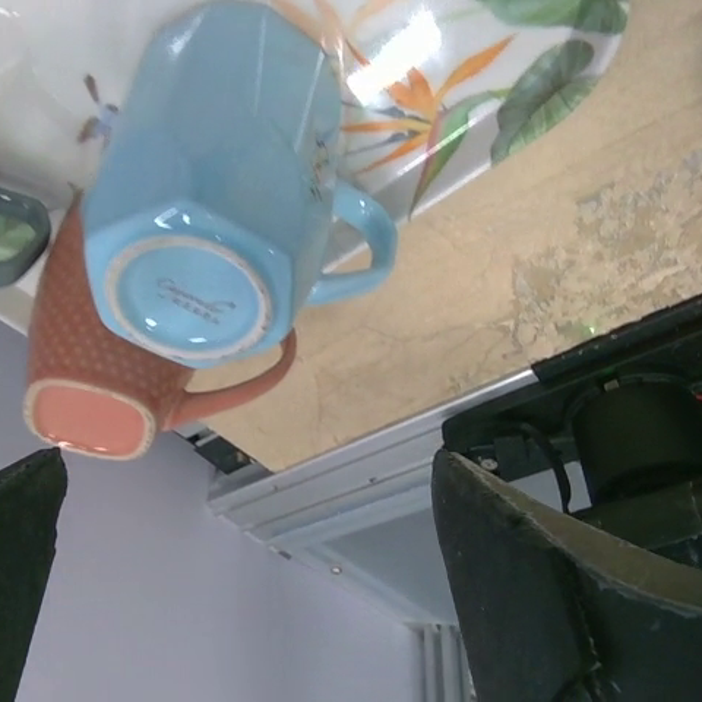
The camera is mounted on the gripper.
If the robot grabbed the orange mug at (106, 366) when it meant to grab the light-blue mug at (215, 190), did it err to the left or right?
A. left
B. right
A
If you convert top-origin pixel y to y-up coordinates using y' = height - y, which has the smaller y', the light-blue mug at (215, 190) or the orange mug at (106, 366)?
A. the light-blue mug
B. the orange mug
B
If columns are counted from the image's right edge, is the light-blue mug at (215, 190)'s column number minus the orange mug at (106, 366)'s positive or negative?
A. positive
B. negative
B
